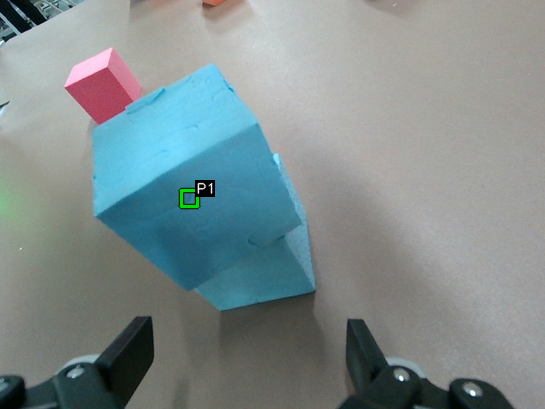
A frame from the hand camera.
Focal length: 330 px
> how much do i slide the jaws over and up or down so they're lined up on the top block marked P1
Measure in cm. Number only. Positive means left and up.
1.9, 6.8
